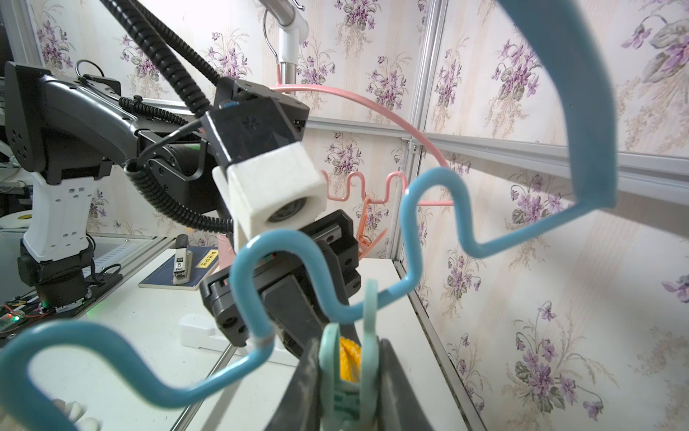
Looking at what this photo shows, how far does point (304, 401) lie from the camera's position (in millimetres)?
65

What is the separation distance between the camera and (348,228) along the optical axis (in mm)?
175

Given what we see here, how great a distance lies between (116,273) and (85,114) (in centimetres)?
48.1

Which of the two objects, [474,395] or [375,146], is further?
[375,146]

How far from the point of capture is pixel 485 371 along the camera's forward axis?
0.41 meters

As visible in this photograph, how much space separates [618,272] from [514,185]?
172 mm

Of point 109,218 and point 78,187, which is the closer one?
point 78,187

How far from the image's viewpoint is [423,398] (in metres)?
0.41

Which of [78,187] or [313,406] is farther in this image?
[78,187]

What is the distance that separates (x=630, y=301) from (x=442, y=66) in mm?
593

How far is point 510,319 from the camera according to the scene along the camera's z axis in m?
0.38

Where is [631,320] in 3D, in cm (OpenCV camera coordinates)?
(28.8, 10.1, 24.4)

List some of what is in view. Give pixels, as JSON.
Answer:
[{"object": "blue hanger", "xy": [592, 112]}]

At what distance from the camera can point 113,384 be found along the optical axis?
372mm

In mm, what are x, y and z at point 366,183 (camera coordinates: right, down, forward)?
(66, -95, 801)

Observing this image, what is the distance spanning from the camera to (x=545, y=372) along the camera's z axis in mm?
318

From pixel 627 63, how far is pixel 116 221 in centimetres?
118.5

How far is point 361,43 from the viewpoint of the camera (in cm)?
67.4
